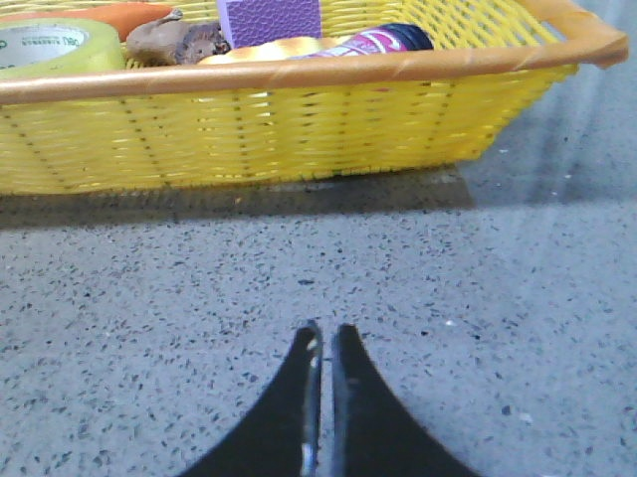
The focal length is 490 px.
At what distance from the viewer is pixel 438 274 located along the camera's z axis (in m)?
0.195

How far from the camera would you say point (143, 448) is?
142 millimetres

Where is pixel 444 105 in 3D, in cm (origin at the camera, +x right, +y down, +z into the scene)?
(4.9, -4.9, 19.5)

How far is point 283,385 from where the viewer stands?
87 millimetres

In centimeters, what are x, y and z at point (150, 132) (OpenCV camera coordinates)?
(-7.0, -3.9, 20.0)

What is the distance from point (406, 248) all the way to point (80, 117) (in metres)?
0.140

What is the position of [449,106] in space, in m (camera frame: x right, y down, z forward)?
(0.051, -0.049, 0.195)

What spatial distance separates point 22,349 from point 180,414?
0.219ft

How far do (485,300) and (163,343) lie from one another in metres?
0.118

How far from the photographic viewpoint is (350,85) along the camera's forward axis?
18.1 cm

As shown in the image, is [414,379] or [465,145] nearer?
[414,379]

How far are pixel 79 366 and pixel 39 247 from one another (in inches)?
2.98

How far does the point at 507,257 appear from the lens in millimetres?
202

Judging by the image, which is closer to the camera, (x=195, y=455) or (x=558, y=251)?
(x=195, y=455)

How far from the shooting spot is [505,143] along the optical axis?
0.277 m

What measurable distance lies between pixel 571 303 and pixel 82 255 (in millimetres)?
198

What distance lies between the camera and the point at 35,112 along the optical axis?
18.6 centimetres

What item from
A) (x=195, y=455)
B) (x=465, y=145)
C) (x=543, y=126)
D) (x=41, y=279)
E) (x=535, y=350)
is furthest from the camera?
(x=543, y=126)

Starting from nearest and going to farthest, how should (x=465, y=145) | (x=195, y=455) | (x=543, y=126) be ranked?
(x=195, y=455) → (x=465, y=145) → (x=543, y=126)

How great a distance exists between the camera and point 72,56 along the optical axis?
0.813 ft

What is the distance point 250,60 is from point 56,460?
0.698 feet

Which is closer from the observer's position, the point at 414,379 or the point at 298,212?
the point at 414,379

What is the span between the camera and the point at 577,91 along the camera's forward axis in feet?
1.085
